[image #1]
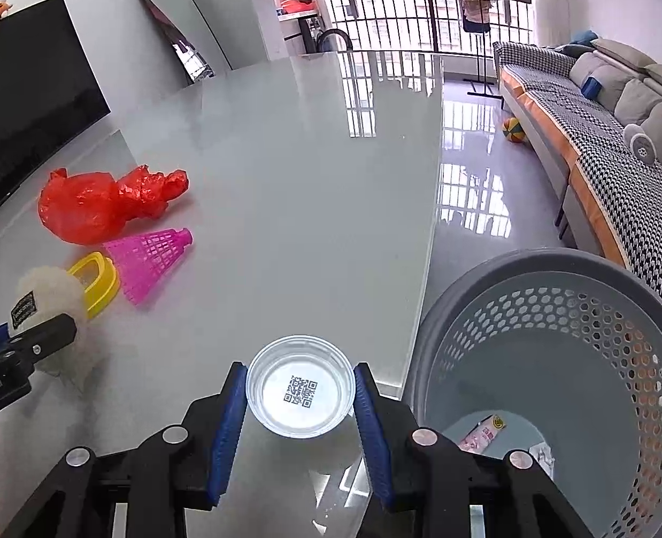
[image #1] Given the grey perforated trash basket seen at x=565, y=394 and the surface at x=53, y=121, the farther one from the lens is the surface at x=53, y=121.
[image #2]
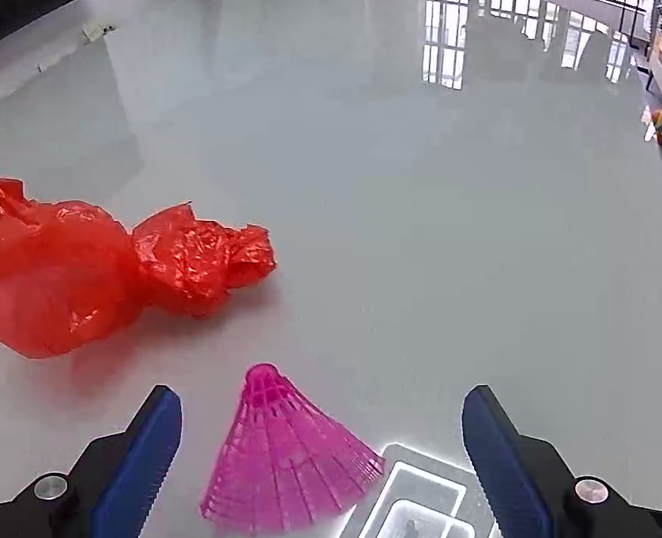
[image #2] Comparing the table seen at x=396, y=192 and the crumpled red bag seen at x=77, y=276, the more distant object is the table.
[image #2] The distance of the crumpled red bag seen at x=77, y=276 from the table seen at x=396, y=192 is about 20.1cm.
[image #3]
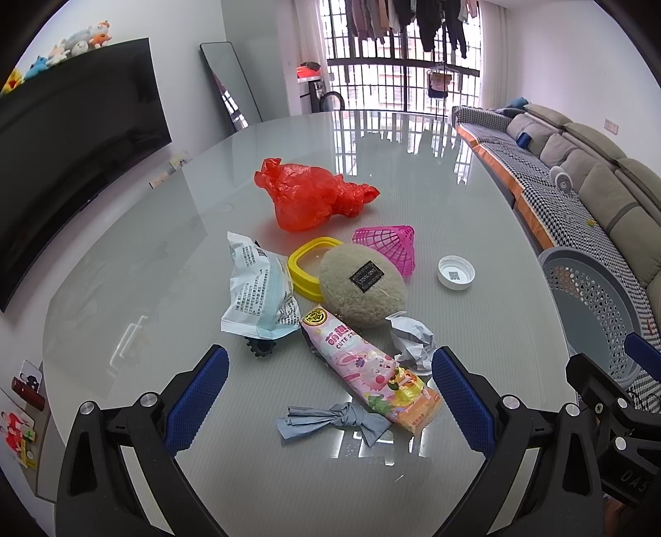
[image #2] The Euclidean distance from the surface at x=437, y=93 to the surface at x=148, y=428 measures 38.7cm.
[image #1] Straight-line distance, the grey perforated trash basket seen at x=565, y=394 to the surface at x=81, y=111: 192.6cm.
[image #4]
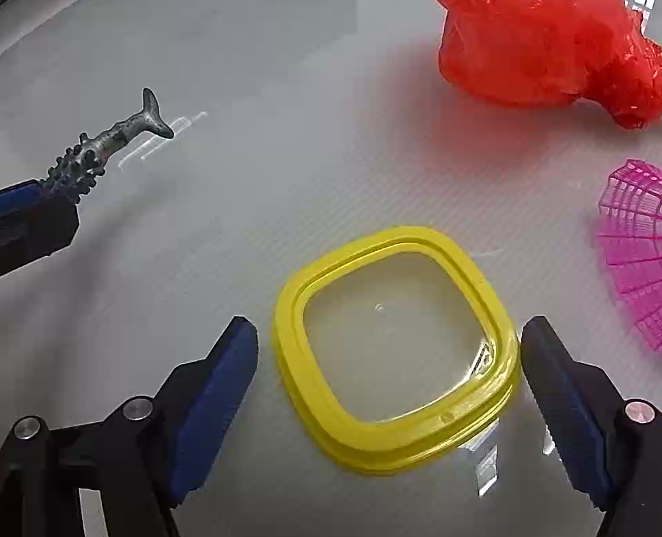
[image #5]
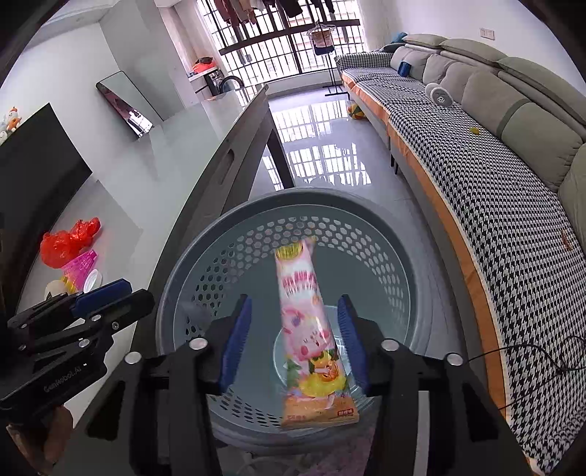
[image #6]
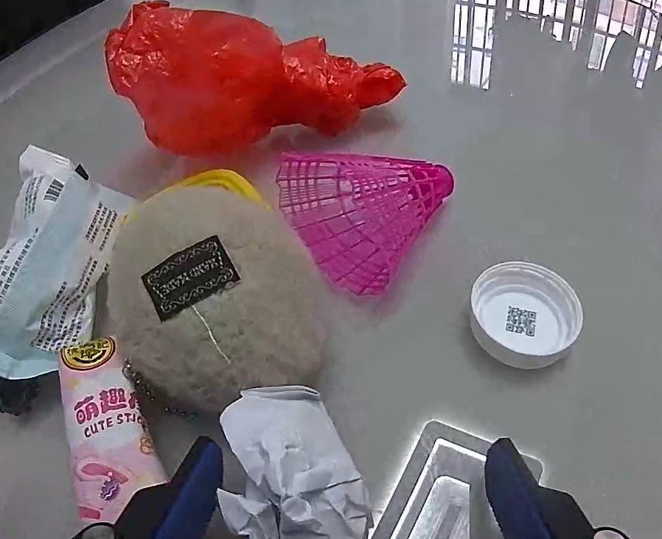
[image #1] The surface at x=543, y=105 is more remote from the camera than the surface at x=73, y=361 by 102.6cm.
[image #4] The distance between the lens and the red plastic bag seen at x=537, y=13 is 9.4cm.
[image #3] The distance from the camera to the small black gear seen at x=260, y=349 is 18.9cm.
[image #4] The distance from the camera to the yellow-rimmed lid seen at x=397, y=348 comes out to 12.7cm.
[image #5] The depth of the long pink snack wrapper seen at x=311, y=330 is 11.7cm.
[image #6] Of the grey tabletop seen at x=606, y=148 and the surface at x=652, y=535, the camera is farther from the grey tabletop seen at x=606, y=148.
